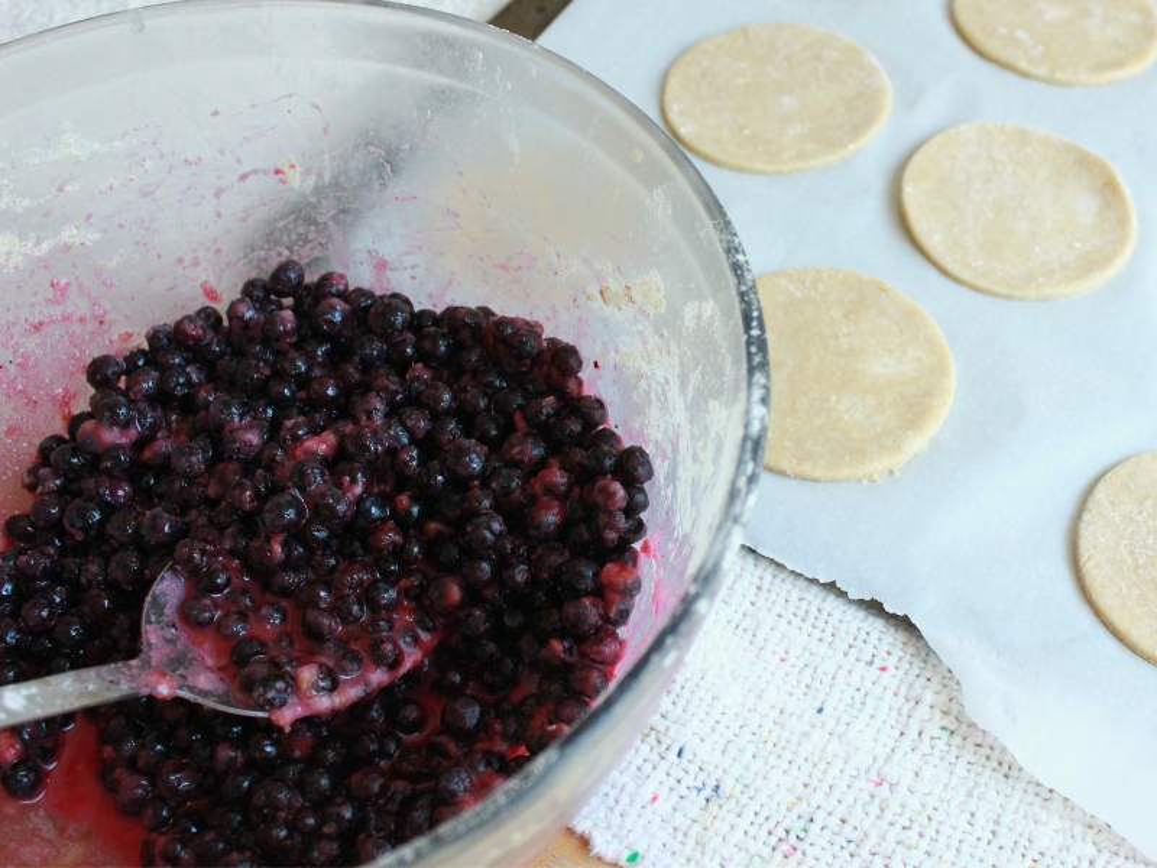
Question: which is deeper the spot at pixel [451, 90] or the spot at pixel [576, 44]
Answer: the spot at pixel [576, 44]

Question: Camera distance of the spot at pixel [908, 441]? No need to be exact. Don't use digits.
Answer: sixteen inches

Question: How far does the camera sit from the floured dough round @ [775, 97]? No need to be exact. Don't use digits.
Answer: nineteen inches

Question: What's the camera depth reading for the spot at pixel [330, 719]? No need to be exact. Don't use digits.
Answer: thirteen inches

